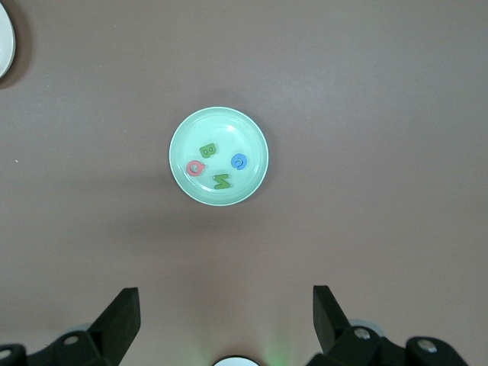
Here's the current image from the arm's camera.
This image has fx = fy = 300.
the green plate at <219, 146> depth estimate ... 60.6 cm
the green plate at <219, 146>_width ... 19.6 cm
